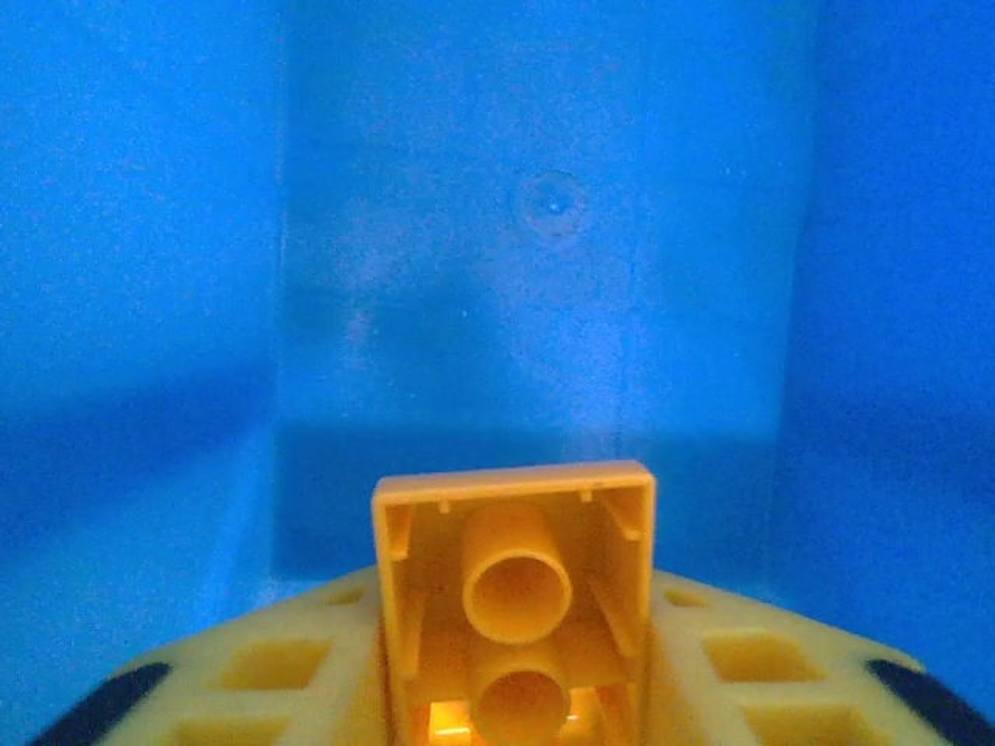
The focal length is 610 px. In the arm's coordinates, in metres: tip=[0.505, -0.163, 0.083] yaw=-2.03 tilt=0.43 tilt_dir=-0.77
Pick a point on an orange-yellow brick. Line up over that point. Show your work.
Orange-yellow brick: pixel (513, 597)
Going straight down, the gripper lands at: (513, 603)
Offset right in the picture ≈ -0.002 m
Offset up in the picture ≈ 0.008 m
Picture right, in the arm's axes = (cos(yaw), sin(yaw)) = (cos(-2.03), sin(-2.03)) = (-0.443, -0.896)
Picture up, in the arm's axes = (-sin(yaw), cos(yaw)) = (0.896, -0.443)
Move = offset right · picture right + offset up · picture up = -0.002 · (-0.443, -0.896) + 0.008 · (0.896, -0.443) = (0.008, -0.002) m
Target = tip + move = (0.505, -0.163) + (0.008, -0.002) = (0.513, -0.165) m
Distance to move = √(0.008² + (-0.002)²) = 0.008 m
Lined up before moving (within 0.02 m)? 0.008 < 0.02, so yes
